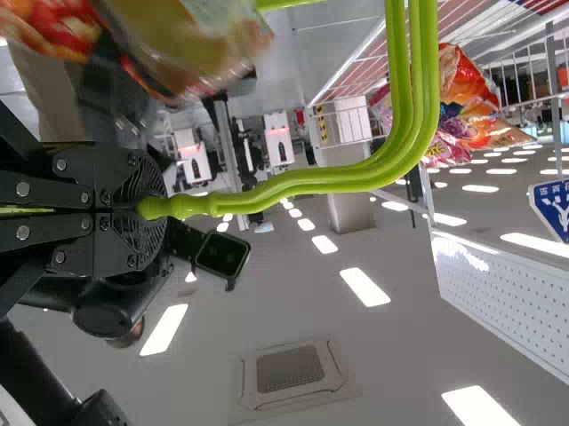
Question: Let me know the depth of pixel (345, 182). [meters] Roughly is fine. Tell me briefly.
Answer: Along the camera's viewing axis, pixel (345, 182) is 0.16 meters out.

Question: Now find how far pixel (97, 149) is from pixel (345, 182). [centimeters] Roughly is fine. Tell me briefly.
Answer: The actual distance between pixel (345, 182) and pixel (97, 149) is close to 10 centimeters.

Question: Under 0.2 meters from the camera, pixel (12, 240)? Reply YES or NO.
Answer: YES

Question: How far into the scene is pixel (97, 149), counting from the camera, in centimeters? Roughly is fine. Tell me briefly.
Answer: Seen from the camera, pixel (97, 149) lies at a depth of 13 centimeters.

